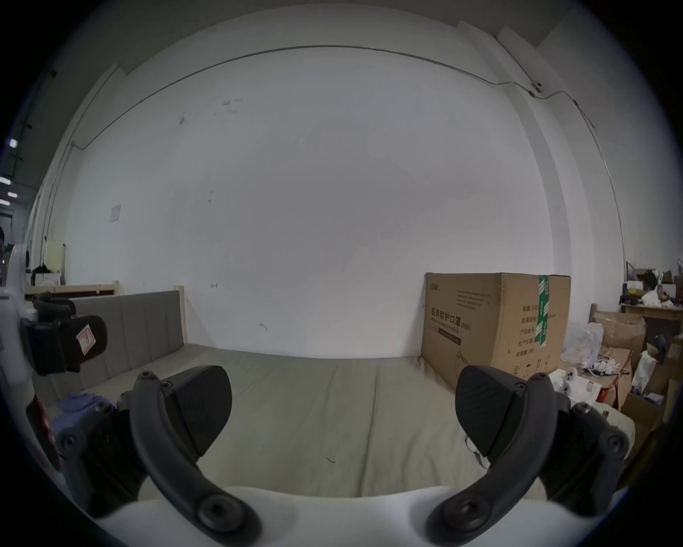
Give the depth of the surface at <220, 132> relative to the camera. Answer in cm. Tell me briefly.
In camera coordinates, the surface at <220, 132> has a depth of 108.0 cm.
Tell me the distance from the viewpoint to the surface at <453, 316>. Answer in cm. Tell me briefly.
The z-distance from the camera to the surface at <453, 316> is 79.7 cm.
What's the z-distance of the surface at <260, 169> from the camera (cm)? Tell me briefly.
In this image, the depth of the surface at <260, 169> is roughly 108.9 cm.
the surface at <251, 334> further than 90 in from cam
Nope
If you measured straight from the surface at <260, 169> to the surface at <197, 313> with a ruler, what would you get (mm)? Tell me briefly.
The 3D distance between the surface at <260, 169> and the surface at <197, 313> comes to 1005 mm.
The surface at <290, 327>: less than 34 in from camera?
Nope
